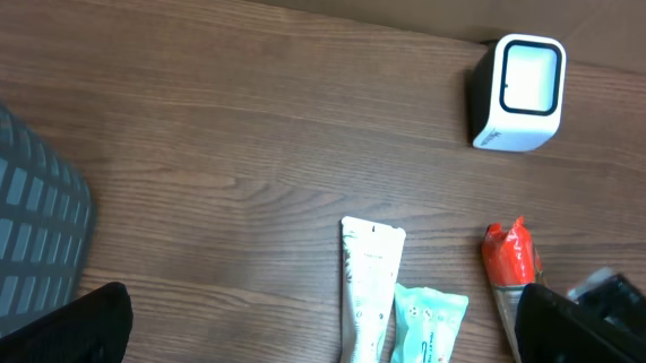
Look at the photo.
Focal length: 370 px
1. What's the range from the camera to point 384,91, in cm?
49.1 cm
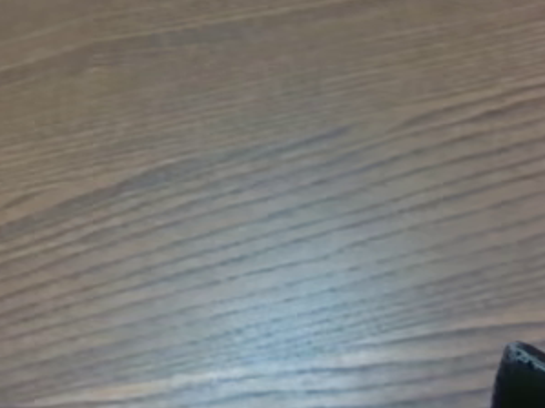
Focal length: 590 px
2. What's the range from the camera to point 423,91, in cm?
35.9 cm
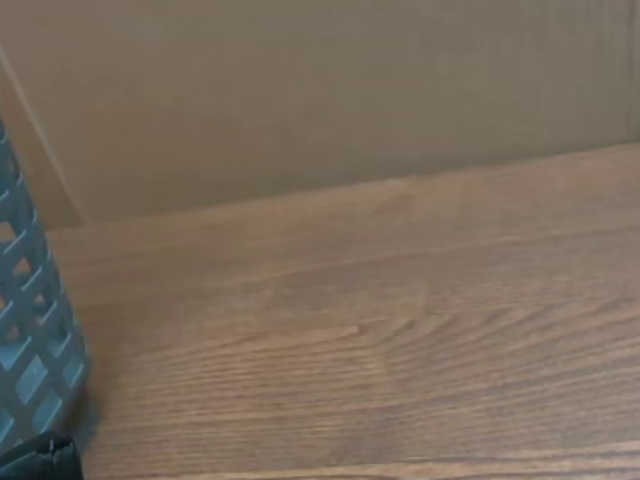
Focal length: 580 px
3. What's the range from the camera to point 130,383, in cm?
41.8 cm
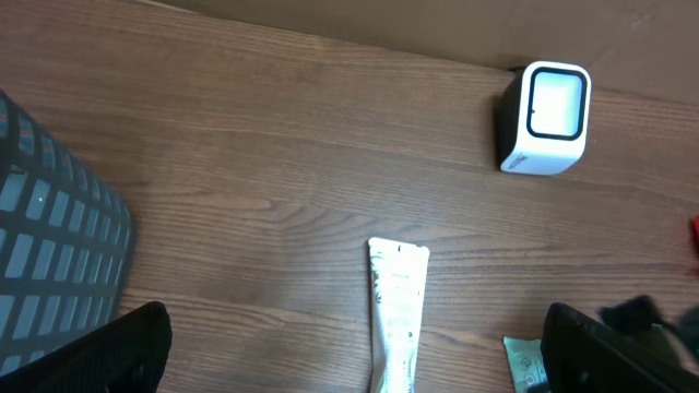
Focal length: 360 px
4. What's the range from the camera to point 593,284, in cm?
44.7 cm
